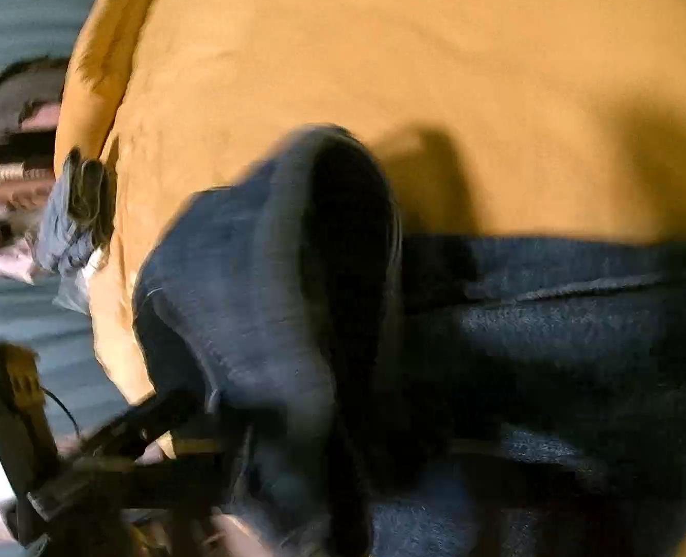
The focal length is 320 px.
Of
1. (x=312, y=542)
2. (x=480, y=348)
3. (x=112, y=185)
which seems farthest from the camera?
(x=112, y=185)

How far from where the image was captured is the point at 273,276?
0.087m

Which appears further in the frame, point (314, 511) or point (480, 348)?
point (480, 348)

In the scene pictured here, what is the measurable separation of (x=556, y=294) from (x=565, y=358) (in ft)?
0.080

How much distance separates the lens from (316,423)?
8.4 cm

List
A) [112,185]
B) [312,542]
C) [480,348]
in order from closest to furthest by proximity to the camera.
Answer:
[312,542] → [480,348] → [112,185]

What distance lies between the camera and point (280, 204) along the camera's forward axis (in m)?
0.089

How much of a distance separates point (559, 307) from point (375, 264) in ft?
0.246

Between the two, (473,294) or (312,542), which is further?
(473,294)

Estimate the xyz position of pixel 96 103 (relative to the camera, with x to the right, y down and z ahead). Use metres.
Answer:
(-0.544, -0.407, 0.463)

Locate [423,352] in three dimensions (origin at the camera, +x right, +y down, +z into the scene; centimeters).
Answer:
(3.3, 3.0, 12.5)

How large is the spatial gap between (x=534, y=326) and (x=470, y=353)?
0.028 m

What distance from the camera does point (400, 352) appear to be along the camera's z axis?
0.128m

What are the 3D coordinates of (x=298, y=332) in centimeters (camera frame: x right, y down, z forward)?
(-1.2, 1.5, 8.6)

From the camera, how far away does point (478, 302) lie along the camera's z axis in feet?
0.393

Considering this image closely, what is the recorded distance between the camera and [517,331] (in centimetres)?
10.7

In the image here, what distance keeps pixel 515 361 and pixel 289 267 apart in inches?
3.52

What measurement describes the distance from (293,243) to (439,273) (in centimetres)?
6.9

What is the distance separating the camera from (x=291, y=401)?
0.278 feet

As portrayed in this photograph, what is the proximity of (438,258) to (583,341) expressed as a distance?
70 millimetres

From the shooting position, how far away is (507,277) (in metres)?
0.115

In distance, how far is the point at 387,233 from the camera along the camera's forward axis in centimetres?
12.3
